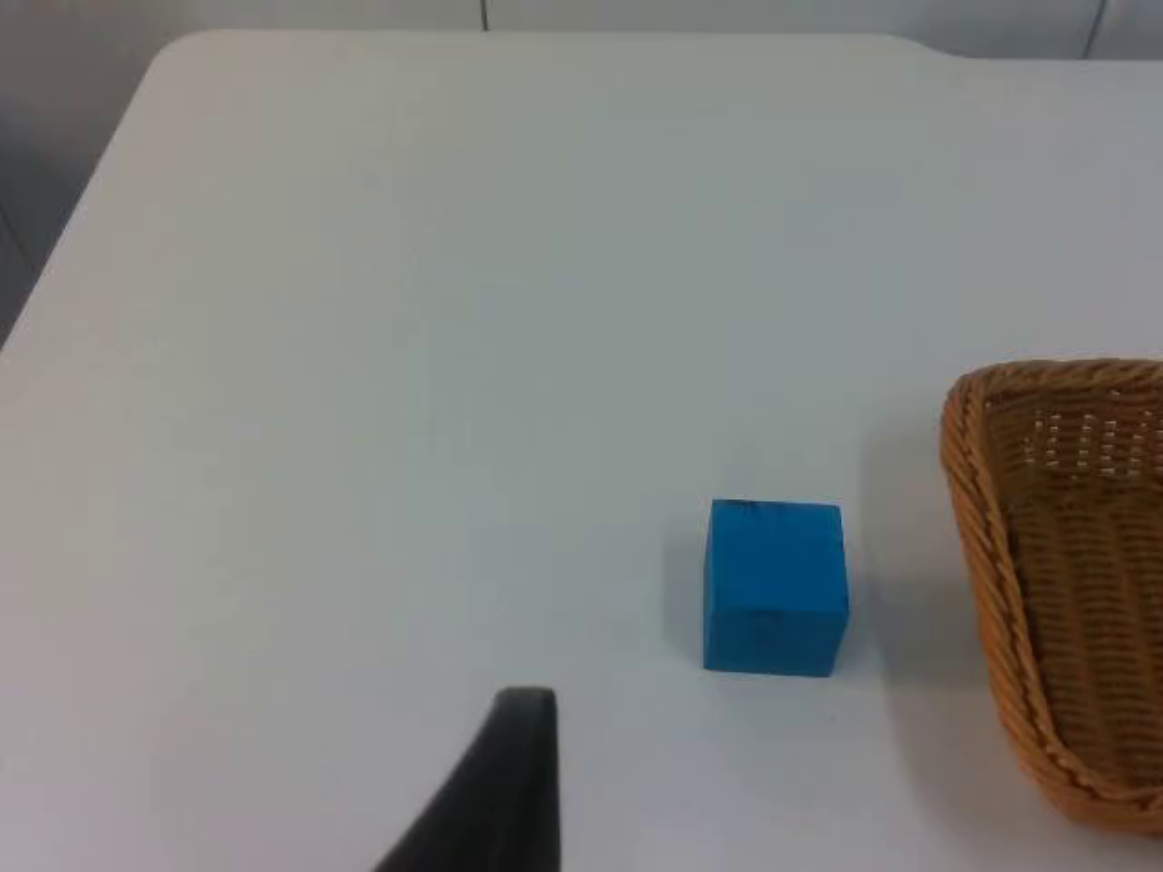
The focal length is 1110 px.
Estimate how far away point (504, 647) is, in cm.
44.8
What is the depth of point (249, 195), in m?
0.640
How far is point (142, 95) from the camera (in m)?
0.707
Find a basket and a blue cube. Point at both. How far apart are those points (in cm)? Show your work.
Basket: pixel (1051, 445), depth ≈ 46.9 cm
Blue cube: pixel (773, 573), depth ≈ 41.1 cm
Gap across the image ≈ 13.4 cm
Depth gap = 46.9 - 41.1 = 5.8 cm
Distance = √(gap across the image² + depth gap²) = √(13.4² + 5.8²) = 14.6 cm
